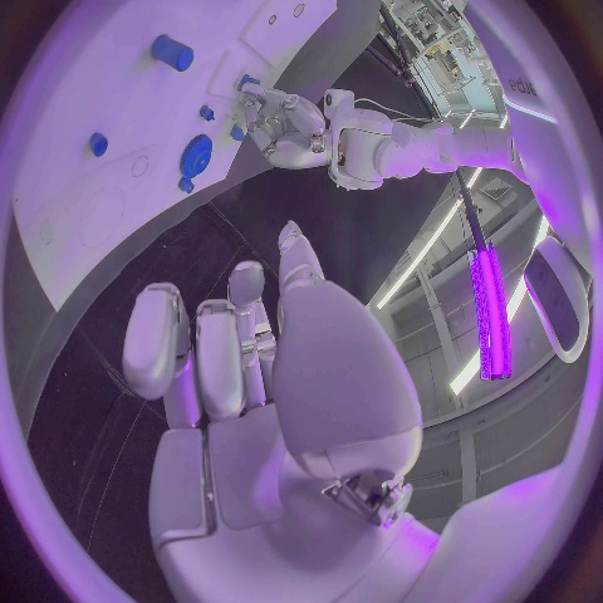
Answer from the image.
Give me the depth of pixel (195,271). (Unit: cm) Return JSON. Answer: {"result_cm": 73.0}
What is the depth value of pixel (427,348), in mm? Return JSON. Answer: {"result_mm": 2153}
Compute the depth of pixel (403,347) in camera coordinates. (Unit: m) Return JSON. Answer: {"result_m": 2.411}
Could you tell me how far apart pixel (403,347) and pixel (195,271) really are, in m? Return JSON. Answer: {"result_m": 2.907}
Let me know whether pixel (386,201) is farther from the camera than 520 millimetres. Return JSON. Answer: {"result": true}
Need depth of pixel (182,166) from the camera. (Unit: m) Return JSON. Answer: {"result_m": 0.183}
